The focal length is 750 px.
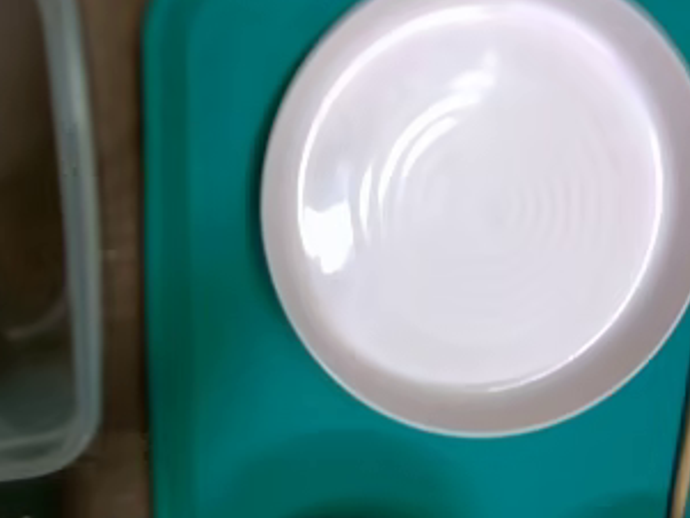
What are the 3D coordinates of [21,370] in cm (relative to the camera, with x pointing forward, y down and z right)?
(28.5, 4.3, -12.4)

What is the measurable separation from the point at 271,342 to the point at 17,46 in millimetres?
147

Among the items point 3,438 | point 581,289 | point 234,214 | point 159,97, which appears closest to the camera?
point 3,438

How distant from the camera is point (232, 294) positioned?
30.2 centimetres

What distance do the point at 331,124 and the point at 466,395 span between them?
127mm

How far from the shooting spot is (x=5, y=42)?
27.9cm

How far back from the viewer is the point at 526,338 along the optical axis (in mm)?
321

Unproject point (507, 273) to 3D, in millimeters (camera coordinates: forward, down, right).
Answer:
(317, 7, 69)

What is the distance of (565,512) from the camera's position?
338 mm

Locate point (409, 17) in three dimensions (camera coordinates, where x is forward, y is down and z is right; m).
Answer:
(0.288, -0.092, 0.025)

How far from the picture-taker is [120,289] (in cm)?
29.8

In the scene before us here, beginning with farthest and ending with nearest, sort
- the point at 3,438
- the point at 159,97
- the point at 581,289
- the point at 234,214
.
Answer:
the point at 581,289, the point at 234,214, the point at 159,97, the point at 3,438

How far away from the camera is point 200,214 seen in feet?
0.972

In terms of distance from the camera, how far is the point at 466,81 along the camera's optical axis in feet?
0.992

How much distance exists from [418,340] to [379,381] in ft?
0.080

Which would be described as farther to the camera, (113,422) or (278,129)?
(113,422)

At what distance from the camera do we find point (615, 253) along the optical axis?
1.058 feet

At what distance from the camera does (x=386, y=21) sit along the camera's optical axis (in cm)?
28.6

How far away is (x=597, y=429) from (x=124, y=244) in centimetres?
22.2

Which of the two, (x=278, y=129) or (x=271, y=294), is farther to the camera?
(x=271, y=294)

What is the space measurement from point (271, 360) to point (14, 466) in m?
0.122

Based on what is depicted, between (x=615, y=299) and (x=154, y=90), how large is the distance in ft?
0.688
